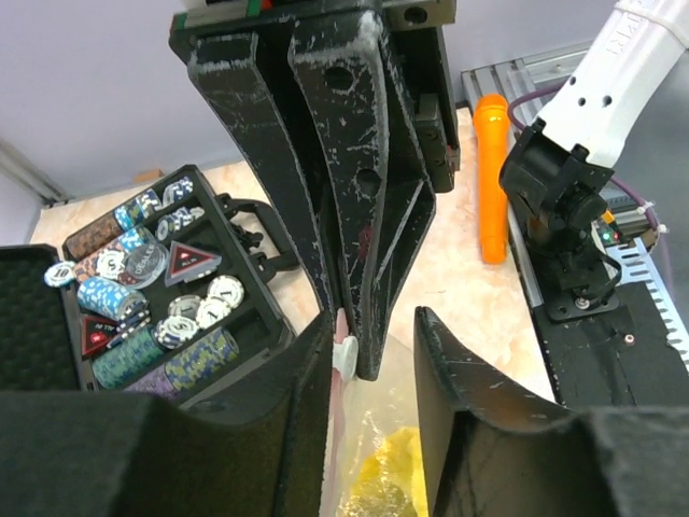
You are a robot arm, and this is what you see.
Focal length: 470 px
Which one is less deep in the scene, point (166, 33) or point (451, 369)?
Point (451, 369)

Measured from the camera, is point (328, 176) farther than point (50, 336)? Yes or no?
No

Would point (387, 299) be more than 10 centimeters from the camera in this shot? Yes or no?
Yes

